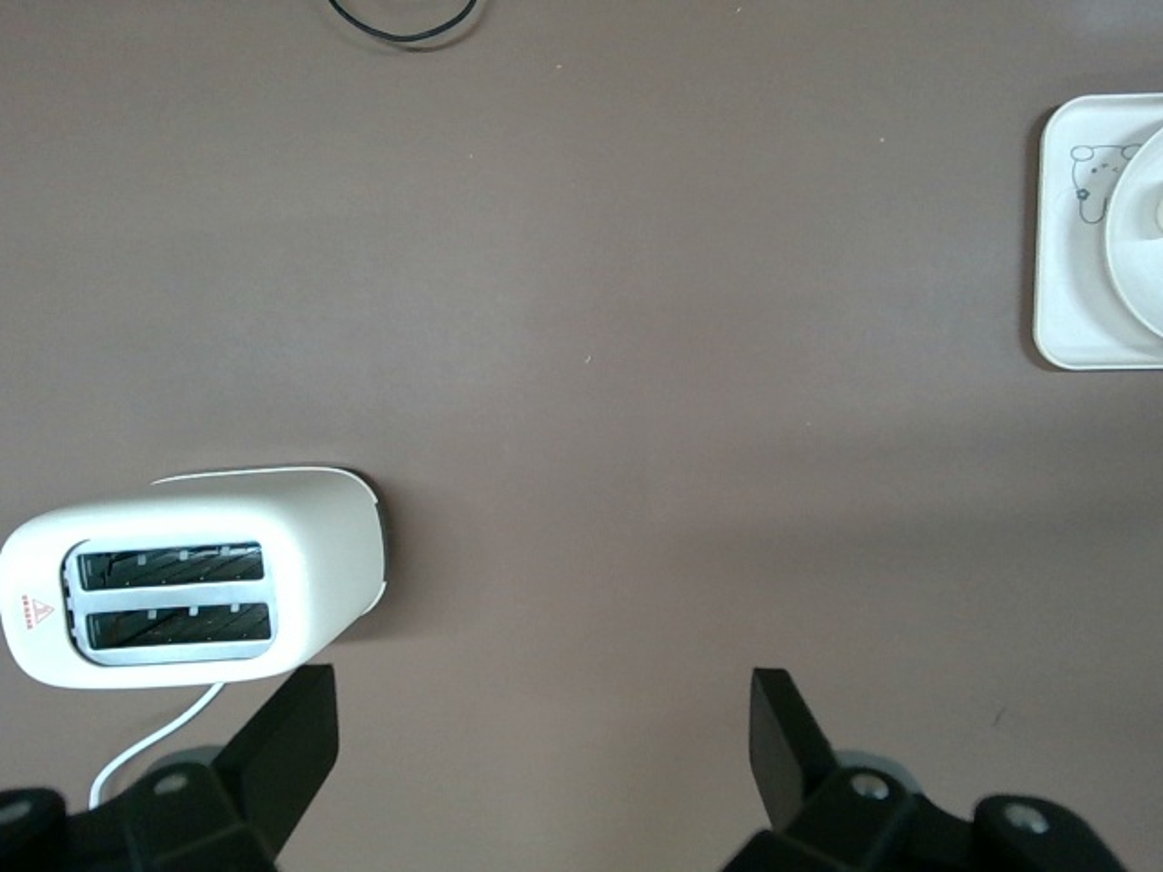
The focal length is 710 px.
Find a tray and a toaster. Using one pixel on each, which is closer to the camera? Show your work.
Tray: at (1071, 255), depth ≈ 58.2 cm
Toaster: at (191, 602), depth ≈ 48.4 cm
Compare the depths: 48.4 < 58.2
Closer: toaster
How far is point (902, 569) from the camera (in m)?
0.61
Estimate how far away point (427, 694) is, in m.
0.63
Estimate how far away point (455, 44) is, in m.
0.59
